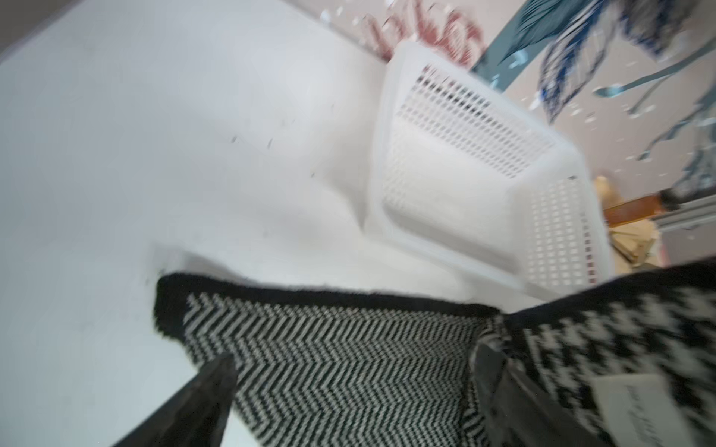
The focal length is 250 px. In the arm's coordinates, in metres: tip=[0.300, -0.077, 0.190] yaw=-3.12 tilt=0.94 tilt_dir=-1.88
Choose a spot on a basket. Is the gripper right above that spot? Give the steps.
Basket: at (483, 197)
Going straight down, the gripper lands at: (282, 344)
Offset right in the image ≈ 0.311 m
Offset up in the image ≈ 0.207 m
Image right, in the arm's axes = (cos(yaw), sin(yaw)) = (cos(-3.12), sin(-3.12)) = (-1.000, -0.022)
Image up, in the arm's axes = (-sin(yaw), cos(yaw)) = (0.022, -1.000)
Move = offset right × image right + offset up × image up = 0.311 × (-1.000, -0.022) + 0.207 × (0.022, -1.000) = (-0.306, -0.214) m
New position = tip + move = (0.300, -0.077) + (-0.306, -0.214) = (-0.006, -0.291) m
Distance to move = √((-0.306)² + (-0.214)²) = 0.373 m
Lined up (within 0.02 m)? 0.373 ≥ 0.02, so no
